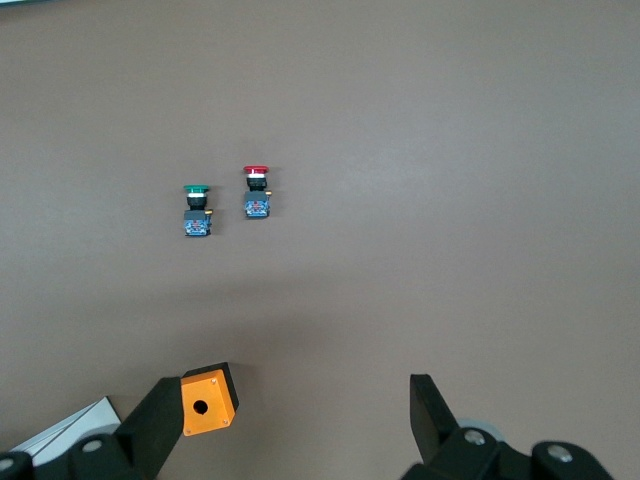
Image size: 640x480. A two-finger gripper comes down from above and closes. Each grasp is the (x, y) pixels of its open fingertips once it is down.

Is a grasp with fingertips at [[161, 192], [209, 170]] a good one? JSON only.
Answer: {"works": false, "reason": "slips"}

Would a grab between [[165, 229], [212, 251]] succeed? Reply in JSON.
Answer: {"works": false, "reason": "slips"}

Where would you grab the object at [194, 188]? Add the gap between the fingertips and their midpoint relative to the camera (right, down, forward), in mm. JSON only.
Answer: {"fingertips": [[183, 210], [219, 210]], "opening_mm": 58, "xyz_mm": [-190, -49, 610]}

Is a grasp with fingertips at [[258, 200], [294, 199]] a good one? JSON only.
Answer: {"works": false, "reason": "finger_hits_object"}

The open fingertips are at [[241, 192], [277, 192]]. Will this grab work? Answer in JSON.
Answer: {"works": true}

